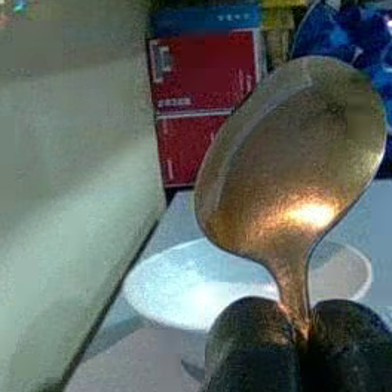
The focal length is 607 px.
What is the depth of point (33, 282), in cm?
42.3
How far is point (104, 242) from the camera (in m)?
0.579
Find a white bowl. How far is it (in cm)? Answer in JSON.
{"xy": [224, 278], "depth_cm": 43.2}
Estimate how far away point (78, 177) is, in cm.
52.3
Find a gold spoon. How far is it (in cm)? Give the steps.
Location: (288, 171)
Edge pixels: (208, 148), (349, 209)
Size in the image = √((349 - 208)² + (209 - 148)²) = 154 px
Physical size ≈ 3.3 cm
Distance = focal length · physical size / size in the image = 607 · 3.3 / 154 = 13.0 cm
